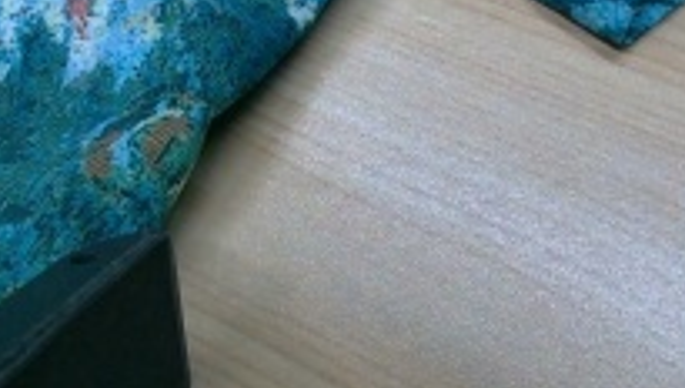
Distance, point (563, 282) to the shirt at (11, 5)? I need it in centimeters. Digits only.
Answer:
9.8
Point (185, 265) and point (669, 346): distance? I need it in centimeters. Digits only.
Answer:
6.9
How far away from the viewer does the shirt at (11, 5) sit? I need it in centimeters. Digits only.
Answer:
12.7
